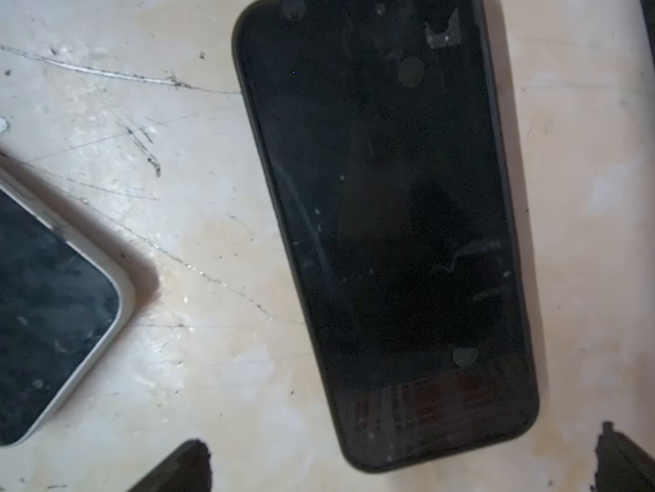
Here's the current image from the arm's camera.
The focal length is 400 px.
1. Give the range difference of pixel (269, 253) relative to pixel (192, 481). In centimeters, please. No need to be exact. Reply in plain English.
5 cm more distance.
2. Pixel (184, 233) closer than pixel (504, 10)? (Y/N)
N
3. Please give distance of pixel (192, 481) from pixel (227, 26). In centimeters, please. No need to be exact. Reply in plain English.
~12 cm
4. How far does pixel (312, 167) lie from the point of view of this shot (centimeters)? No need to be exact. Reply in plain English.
I'd say 13 cm.
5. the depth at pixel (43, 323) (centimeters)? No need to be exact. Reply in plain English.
It's roughly 14 cm from the lens.
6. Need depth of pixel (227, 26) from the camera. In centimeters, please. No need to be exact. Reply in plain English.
Maybe 13 cm.
